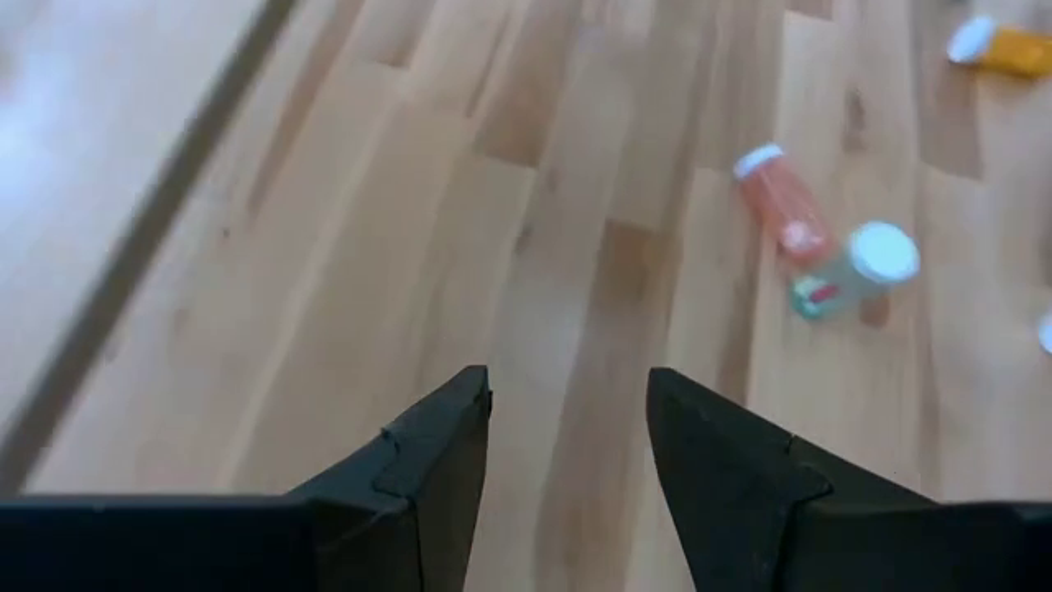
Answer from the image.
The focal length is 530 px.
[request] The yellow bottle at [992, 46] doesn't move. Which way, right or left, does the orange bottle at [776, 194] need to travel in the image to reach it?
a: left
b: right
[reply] b
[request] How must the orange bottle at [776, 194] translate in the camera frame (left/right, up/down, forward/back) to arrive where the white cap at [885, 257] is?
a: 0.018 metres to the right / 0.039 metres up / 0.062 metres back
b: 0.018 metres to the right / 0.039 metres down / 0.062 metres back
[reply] b
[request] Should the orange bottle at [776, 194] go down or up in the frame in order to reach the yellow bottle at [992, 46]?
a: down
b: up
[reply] b
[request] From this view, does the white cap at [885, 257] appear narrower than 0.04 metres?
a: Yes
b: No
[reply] a
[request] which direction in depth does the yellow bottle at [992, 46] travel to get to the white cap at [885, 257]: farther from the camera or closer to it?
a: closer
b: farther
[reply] a
